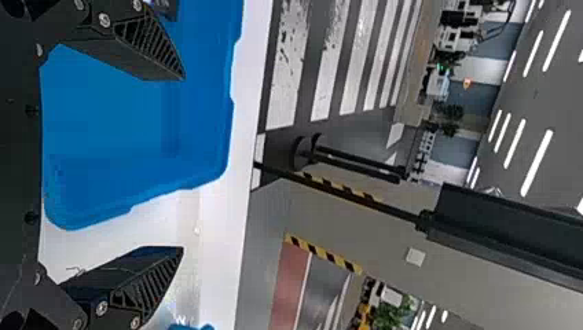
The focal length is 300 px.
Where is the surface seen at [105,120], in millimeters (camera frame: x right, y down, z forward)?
(-224, -53, 355)

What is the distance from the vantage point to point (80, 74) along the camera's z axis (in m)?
0.316

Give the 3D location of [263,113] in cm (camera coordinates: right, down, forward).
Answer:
(-19.3, -34.3, 202.0)

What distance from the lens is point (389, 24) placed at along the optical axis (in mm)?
4092

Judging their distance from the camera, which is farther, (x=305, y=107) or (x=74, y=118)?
(x=305, y=107)

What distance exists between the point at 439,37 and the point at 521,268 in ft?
27.028

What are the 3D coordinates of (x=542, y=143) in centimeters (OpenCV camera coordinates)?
(424.2, -34.3, 498.7)

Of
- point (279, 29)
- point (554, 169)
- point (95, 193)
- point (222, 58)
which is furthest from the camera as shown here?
point (554, 169)

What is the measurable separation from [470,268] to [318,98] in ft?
6.032

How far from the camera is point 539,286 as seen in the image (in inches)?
77.77

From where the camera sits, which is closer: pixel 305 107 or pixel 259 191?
pixel 259 191

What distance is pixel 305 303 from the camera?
14.398 ft

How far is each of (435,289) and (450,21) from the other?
8031 millimetres

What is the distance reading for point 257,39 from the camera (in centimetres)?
56.3

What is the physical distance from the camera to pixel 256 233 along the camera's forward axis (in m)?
2.432

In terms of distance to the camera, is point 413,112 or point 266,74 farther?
point 413,112

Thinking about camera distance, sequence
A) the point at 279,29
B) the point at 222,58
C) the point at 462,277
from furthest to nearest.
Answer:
the point at 462,277 > the point at 279,29 > the point at 222,58

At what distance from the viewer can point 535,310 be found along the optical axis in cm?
201.4

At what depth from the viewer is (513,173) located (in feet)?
20.059

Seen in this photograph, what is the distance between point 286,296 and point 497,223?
271.2cm

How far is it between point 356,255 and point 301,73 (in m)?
1.605

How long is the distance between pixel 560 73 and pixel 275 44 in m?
6.249

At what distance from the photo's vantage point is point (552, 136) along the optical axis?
4819 mm
